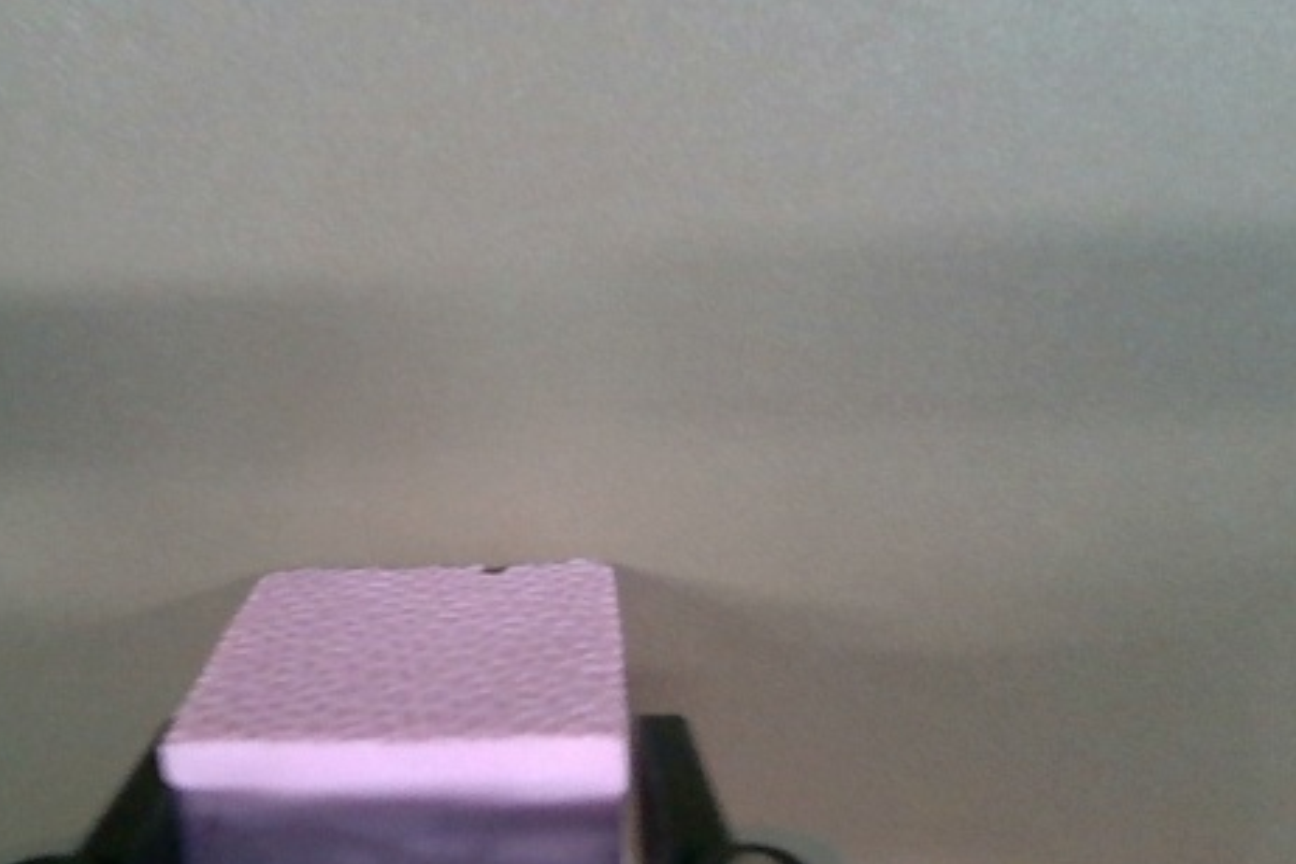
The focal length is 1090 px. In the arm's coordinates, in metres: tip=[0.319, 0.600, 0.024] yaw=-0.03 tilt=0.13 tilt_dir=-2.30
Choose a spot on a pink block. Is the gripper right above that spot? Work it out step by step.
Pink block: at (394, 764)
Going straight down, the gripper lands at: (429, 755)
Error right in the image ≈ 0.000 m
Error up in the image ≈ 0.019 m
Image right, in the arm's axes = (cos(yaw), sin(yaw)) = (cos(-0.03), sin(-0.03)) = (1.000, -0.030)
Image up, in the arm's axes = (-sin(yaw), cos(yaw)) = (0.030, 1.000)
Move = error right × image right + error up × image up = 0.000 × (1.000, -0.030) + 0.019 × (0.030, 1.000) = (0.001, 0.019) m
Goal = tip + move = (0.319, 0.600) + (0.001, 0.019) = (0.320, 0.619) m
Distance to move = √(0.001² + 0.019²) = 0.019 m
Lined up (within 0.02 m)? 0.019 < 0.02, so yes
